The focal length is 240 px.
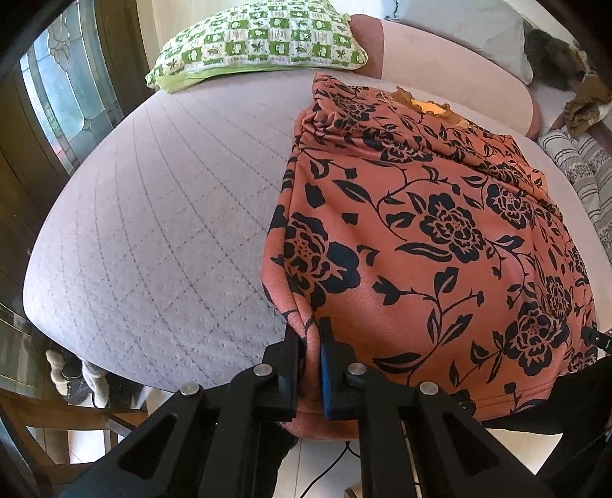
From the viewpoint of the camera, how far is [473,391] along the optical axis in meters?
0.118

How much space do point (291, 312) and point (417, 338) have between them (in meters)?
0.085

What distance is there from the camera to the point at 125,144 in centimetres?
27.1

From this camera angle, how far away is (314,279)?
145 millimetres

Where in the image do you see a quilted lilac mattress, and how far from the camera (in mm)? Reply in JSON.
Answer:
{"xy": [160, 214], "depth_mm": 185}

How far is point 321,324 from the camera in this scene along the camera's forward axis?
11.0 centimetres

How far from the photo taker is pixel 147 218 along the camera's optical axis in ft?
0.599

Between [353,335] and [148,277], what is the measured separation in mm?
157

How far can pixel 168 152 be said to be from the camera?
0.787 ft

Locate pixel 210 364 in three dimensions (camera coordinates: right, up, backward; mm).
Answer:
(-62, -65, -134)

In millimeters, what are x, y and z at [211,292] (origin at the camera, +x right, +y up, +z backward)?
(-64, -20, -153)

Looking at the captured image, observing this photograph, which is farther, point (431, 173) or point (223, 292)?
point (431, 173)

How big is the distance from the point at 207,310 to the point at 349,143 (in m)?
0.213

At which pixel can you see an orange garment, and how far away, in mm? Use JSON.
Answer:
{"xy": [428, 244], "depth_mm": 166}

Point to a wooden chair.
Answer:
(57, 413)

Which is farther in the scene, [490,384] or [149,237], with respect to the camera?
[149,237]

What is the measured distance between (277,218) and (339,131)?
0.131 m

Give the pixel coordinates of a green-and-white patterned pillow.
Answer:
[259, 38]

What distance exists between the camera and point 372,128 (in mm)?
210

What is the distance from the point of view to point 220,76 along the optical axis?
41.2 centimetres

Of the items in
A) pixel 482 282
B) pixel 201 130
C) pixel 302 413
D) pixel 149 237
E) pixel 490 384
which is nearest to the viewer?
pixel 302 413
